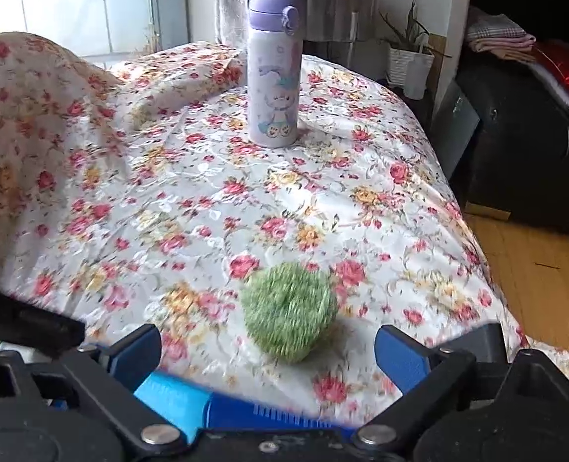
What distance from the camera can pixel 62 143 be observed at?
366 mm

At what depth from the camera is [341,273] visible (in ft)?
0.965

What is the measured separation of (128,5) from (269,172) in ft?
3.789

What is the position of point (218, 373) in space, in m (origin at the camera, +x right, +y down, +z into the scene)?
(-0.042, 0.092, 0.226)

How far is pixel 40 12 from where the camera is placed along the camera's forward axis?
1108 millimetres

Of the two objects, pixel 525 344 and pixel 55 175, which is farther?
pixel 55 175

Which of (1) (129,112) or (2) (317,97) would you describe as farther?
(2) (317,97)

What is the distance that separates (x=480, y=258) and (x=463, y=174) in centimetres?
67.5

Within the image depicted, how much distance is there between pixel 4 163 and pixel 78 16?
1258 mm

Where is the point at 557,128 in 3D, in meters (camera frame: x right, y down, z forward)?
(0.691, -0.262, 0.723)

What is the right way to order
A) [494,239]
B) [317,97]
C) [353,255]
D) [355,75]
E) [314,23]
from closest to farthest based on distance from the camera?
[353,255]
[317,97]
[355,75]
[314,23]
[494,239]

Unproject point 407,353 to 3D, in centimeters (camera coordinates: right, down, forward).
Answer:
(3.6, 3.6, 10.1)

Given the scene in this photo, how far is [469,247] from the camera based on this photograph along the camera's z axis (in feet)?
1.113

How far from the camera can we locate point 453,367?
0.077 meters

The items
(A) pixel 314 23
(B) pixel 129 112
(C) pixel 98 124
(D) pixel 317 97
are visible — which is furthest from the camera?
(A) pixel 314 23

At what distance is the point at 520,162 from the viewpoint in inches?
30.94

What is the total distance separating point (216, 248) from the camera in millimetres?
309

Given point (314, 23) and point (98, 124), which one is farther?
point (314, 23)

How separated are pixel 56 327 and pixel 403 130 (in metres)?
0.471

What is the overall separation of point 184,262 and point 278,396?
0.135m

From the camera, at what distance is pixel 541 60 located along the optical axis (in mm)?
830

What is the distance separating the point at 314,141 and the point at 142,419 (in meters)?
0.415

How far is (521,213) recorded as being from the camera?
2.991 feet
